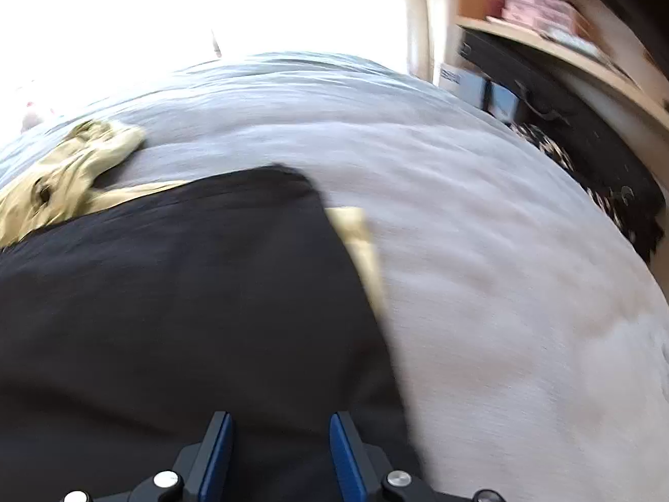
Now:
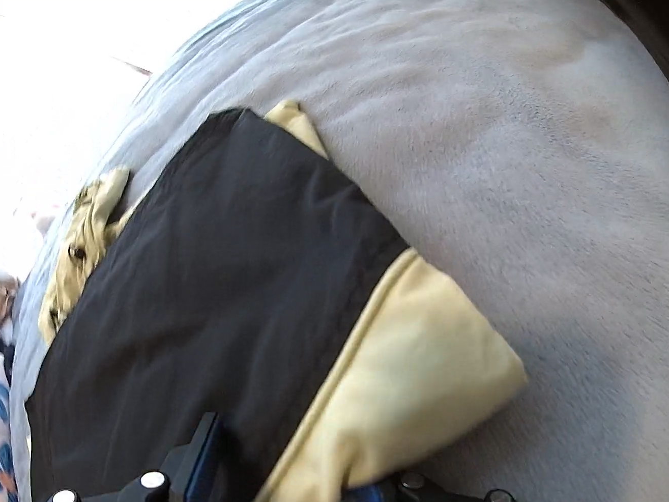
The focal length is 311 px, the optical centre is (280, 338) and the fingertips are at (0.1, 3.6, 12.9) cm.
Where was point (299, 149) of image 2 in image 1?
[353, 287]
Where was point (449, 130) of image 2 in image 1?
[490, 365]
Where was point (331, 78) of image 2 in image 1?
[408, 218]
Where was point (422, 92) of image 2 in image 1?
[484, 305]
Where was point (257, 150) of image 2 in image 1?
[309, 251]
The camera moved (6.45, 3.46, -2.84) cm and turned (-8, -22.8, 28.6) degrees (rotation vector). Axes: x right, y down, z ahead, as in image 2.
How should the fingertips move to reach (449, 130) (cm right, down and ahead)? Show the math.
In image 1: (490, 365)
Lens distortion: significant, but it mostly cancels in the depth
Corrected for the turn = (490, 365) rotated by (8, 22.8, -28.6) degrees = (725, 123)
Disparity in x = 725 - 449 = 276 px
Pixels from centre = 725 - 280 = 445 px
Depth = (focal length × move right - pixels from centre × move ahead) / disparity = (311 × 6.45 - 445 × (-2.84)) / 276 = (2005.95 - (-1263.8)) / 276 = 3269.75 / 276 = 11.8 cm
Right of the camera ≈ 8.8 cm
Down from the camera ≈ -10.9 cm
Offset = (right, down, depth) - fingertips = (8.8, -10.9, 11.8) - (0.1, 3.6, 12.9) = (8.7, -14.5, -1.1) cm
Between the fingers? no
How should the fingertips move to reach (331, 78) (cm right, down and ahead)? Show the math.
In image 1: (408, 218)
Lens distortion: significant, but it mostly cancels in the depth
Corrected for the turn = (408, 218) rotated by (8, 22.8, -28.6) degrees = (482, 24)
Disparity in x = 482 - 331 = 151 px
Pixels from centre = 482 - 280 = 202 px
Depth = (focal length × move right - pixels from centre × move ahead) / disparity = (311 × 6.45 - 202 × (-2.84)) / 151 = (2005.95 - (-573.68)) / 151 = 2579.63 / 151 = 17.1 cm
Right of the camera ≈ 3.9 cm
Down from the camera ≈ -19.6 cm
Offset = (right, down, depth) - fingertips = (3.9, -19.6, 17.1) - (0.1, 3.6, 12.9) = (3.8, -23.2, 4.2) cm
Between the fingers? no
